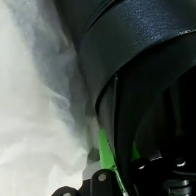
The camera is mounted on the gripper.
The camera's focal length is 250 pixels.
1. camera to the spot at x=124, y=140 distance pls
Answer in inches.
Approximately 4.0 inches
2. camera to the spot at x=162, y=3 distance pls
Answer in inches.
Approximately 3.6 inches
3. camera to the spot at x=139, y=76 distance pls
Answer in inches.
Approximately 3.6 inches
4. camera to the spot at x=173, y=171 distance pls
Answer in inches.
Approximately 4.0 inches
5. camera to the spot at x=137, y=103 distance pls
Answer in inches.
Approximately 3.8 inches
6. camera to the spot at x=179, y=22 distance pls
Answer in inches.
Approximately 3.5 inches
